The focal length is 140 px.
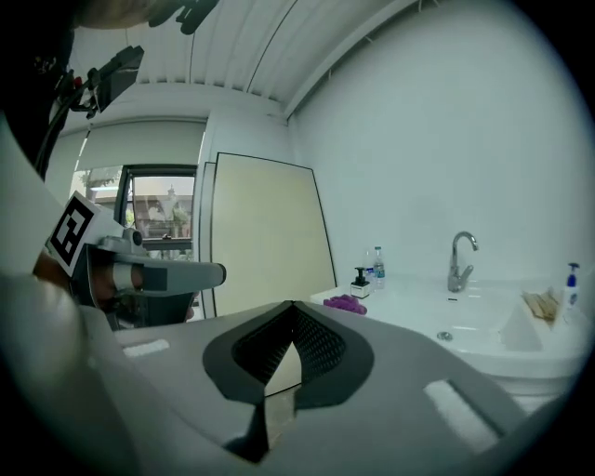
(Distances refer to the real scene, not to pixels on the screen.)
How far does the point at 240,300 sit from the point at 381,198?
1.09 m

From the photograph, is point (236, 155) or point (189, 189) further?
point (189, 189)

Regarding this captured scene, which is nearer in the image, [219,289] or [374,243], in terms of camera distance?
[219,289]

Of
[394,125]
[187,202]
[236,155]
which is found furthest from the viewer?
[187,202]

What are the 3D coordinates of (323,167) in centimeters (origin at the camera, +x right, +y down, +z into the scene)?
(23.7, -63.5, 123.2)

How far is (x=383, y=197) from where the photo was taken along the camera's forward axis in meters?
0.79

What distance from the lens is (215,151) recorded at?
1.16 metres

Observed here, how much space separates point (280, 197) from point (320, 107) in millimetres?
1157

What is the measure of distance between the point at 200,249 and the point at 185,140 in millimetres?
1401

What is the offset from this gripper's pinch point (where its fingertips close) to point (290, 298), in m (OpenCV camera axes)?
(-0.043, 0.386, 0.813)

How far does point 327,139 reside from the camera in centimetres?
115.7

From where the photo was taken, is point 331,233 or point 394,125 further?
point 331,233

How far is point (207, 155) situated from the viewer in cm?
112.4

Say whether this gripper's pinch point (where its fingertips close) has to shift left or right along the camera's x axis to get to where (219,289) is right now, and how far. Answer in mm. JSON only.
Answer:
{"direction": "left", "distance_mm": 455}

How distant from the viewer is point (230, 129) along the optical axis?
1263 millimetres

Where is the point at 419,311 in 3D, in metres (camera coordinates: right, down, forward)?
(0.594, 0.374, 0.505)

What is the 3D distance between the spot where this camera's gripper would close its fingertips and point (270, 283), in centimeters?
84.4

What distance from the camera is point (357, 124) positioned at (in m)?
0.88

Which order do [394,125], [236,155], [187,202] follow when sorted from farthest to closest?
[187,202]
[236,155]
[394,125]

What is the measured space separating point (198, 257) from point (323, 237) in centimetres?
105.6

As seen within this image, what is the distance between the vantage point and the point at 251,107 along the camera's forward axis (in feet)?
4.68

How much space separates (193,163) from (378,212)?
1.89 meters

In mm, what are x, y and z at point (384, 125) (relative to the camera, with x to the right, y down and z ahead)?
(583, -738, 713)

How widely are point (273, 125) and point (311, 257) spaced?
5.757ft

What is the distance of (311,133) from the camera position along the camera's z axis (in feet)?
4.39

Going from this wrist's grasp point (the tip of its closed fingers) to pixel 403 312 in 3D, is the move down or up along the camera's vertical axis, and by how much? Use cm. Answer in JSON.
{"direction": "down", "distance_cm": 30.9}

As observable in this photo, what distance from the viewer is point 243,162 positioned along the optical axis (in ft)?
3.40
